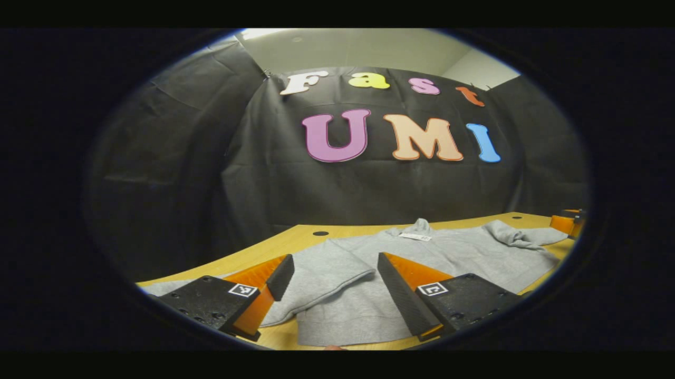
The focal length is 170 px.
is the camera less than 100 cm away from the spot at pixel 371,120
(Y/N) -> Y
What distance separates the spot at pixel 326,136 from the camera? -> Approx. 65.4 cm
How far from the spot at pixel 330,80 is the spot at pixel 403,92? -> Approx. 37.6 cm
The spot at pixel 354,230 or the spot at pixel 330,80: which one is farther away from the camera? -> The spot at pixel 330,80
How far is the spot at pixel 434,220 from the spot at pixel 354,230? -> Approx. 36.3 cm
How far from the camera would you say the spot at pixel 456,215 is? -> Approx. 59.7 cm
